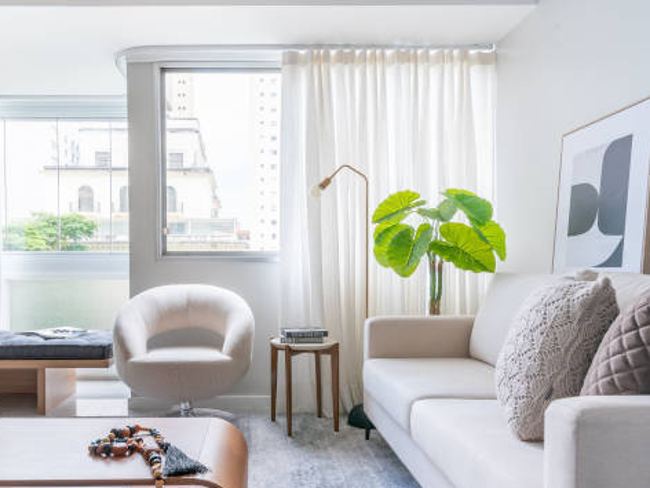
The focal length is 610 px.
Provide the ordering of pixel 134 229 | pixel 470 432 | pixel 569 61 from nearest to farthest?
pixel 470 432
pixel 569 61
pixel 134 229

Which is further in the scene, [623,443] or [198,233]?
[198,233]

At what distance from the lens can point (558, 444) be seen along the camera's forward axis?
124 centimetres

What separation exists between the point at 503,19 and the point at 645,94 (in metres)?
1.44

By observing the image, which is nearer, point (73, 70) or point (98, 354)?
point (98, 354)

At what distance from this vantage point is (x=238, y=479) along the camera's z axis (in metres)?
1.73

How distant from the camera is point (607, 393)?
4.68ft

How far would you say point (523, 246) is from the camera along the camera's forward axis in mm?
3643

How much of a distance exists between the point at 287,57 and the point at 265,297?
158cm

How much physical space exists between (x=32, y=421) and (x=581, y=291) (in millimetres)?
1883

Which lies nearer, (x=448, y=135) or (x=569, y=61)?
(x=569, y=61)

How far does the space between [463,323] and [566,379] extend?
162cm

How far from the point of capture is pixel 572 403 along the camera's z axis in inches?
49.6

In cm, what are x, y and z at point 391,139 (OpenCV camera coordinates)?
(43, -68, 413)

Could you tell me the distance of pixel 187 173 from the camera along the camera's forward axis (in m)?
4.19

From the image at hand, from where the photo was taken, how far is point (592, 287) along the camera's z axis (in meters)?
1.69

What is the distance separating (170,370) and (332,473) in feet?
3.39

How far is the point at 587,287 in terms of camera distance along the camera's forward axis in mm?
1707

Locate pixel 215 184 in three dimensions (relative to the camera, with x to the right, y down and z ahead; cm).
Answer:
(-77, -42, 425)

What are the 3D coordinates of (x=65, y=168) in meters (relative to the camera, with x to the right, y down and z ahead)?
(-2.24, -0.65, 5.14)

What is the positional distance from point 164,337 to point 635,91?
291 cm

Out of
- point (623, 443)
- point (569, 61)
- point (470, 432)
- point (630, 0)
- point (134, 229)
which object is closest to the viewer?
point (623, 443)

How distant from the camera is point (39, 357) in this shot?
3.58m
